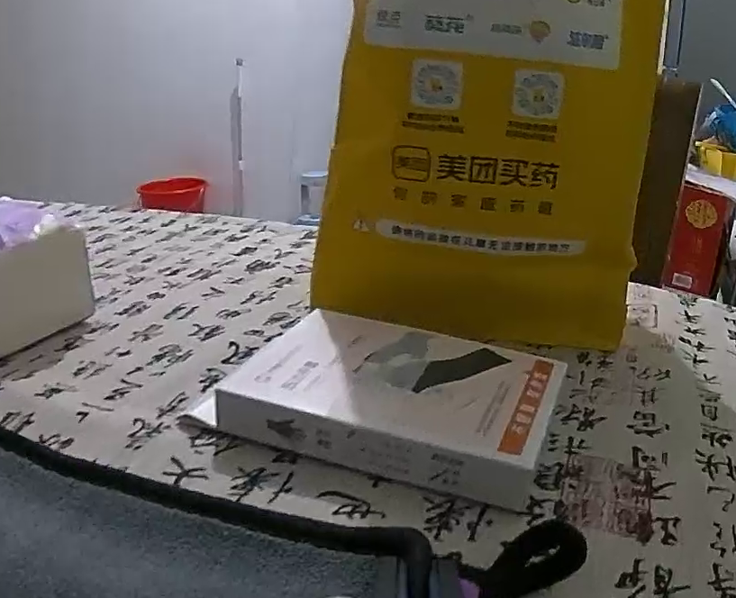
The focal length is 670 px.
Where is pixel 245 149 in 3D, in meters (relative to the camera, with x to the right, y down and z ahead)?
(-0.536, -0.667, 2.868)

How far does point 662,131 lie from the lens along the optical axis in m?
0.895

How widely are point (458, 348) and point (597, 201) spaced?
0.106 meters

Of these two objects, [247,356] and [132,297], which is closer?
[247,356]

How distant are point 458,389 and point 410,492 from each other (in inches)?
2.00

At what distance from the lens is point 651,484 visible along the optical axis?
9.85 inches

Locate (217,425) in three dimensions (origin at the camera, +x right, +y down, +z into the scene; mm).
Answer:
(-64, 52, 277)

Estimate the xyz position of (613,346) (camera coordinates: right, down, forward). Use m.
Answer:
(0.141, 0.025, 0.368)

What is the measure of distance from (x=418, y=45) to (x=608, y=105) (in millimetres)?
95

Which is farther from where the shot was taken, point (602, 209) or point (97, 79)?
point (97, 79)

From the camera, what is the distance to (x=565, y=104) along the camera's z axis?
300mm

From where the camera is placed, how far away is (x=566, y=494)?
245mm

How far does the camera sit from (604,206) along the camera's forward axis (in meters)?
0.327

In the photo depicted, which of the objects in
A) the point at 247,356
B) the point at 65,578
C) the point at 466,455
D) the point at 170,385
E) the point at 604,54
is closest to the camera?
the point at 65,578

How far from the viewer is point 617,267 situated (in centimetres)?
34.6

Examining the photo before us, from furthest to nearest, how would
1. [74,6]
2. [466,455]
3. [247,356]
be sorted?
1. [74,6]
2. [247,356]
3. [466,455]

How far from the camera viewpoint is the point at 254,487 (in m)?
0.246

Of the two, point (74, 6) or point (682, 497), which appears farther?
point (74, 6)

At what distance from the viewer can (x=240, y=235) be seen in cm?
56.5

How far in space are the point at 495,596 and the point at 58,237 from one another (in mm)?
310

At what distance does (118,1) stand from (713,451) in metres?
3.281

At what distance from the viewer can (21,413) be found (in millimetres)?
290

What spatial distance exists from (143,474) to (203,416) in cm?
4.2
